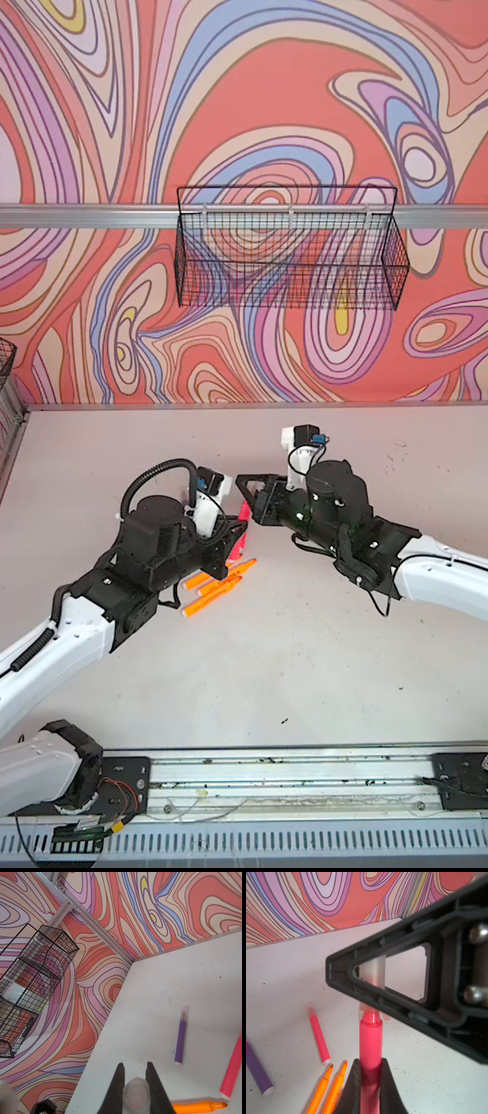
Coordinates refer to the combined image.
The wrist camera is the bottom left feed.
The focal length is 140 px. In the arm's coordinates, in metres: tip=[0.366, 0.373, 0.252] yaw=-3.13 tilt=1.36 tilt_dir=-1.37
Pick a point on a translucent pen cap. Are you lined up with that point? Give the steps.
Translucent pen cap: at (136, 1091)
Where the gripper would land if it went straight down: (230, 1112)
Error right in the picture ≈ 0.016 m (measured parallel to the ground, though from here the point appears left of the landing spot)
Error up in the picture ≈ -0.017 m (measured parallel to the ground, though from here the point appears above the landing spot)
Picture right, in the arm's axes = (cos(yaw), sin(yaw)) = (cos(-3.13), sin(-3.13)) = (-1.000, -0.012)
Picture up, in the arm's axes = (-sin(yaw), cos(yaw)) = (0.012, -1.000)
Move = error right × picture right + error up × picture up = 0.016 × (-1.000, -0.012) + (-0.017) × (0.012, -1.000) = (-0.016, 0.017) m
Target = tip + move = (0.366, 0.373) + (-0.016, 0.017) = (0.350, 0.390) m
Length of the move = √((-0.016)² + 0.017²) = 0.023 m
Lined up (within 0.02 m)? 0.023 ≥ 0.02, so no
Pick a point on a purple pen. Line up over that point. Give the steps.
Purple pen: at (181, 1039)
Where the gripper would land if it went straight down: (230, 1112)
Error right in the picture ≈ -0.042 m
Error up in the picture ≈ 0.128 m
Picture right, in the arm's axes = (cos(yaw), sin(yaw)) = (cos(-3.13), sin(-3.13)) = (-1.000, -0.012)
Picture up, in the arm's axes = (-sin(yaw), cos(yaw)) = (0.012, -1.000)
Move = error right × picture right + error up × picture up = -0.042 × (-1.000, -0.012) + 0.128 × (0.012, -1.000) = (0.044, -0.127) m
Target = tip + move = (0.366, 0.373) + (0.044, -0.127) = (0.410, 0.246) m
Length of the move = √(0.044² + (-0.127)²) = 0.134 m
Lined up already (within 0.02 m)? 0.134 ≥ 0.02, so no
